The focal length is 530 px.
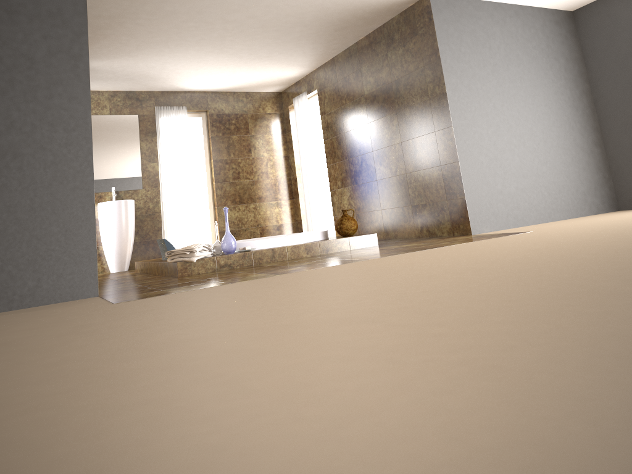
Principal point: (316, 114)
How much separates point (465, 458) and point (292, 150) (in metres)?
7.95

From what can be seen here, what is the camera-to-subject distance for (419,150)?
5.79 m

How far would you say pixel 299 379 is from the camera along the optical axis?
1030mm

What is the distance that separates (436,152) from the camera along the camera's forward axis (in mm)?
5554

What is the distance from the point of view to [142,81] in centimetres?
738

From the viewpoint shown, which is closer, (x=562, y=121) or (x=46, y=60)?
(x=46, y=60)

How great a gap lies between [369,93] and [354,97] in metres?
0.34

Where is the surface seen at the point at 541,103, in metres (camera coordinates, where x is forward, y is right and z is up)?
(6.04, 2.55, 0.12)

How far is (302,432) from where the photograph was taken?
760 mm

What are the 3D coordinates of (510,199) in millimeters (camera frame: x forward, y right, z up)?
(5460, 1987, -867)

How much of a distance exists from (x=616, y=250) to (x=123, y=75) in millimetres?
6126

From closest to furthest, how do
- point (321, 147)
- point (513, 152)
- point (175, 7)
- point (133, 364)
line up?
point (133, 364) → point (175, 7) → point (513, 152) → point (321, 147)

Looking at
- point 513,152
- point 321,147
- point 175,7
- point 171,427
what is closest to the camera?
point 171,427

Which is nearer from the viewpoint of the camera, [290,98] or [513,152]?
[513,152]

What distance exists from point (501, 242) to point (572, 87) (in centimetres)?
340

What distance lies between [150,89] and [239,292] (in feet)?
18.4

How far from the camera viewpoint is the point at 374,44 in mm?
6507

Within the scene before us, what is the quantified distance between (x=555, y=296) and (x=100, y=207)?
6.43m

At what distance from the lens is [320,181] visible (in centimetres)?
845

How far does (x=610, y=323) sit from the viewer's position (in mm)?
1156

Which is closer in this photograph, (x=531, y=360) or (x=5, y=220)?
(x=531, y=360)

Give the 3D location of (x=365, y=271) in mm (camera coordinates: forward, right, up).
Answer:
(2920, 272, -863)

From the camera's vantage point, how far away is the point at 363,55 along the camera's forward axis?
671 cm
